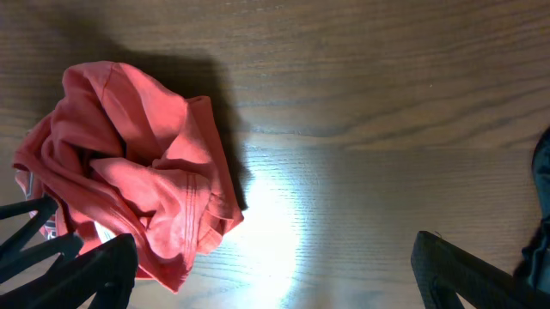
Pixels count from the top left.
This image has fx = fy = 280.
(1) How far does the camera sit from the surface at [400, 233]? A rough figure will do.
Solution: Roughly 12 inches.
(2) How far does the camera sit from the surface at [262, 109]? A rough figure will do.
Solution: Roughly 11 inches.
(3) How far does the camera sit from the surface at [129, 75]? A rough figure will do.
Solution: Roughly 10 inches.
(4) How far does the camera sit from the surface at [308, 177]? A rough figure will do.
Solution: Roughly 12 inches.
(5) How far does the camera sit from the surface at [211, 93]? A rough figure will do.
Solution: Roughly 11 inches.
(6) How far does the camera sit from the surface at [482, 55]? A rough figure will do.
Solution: Roughly 9 inches.
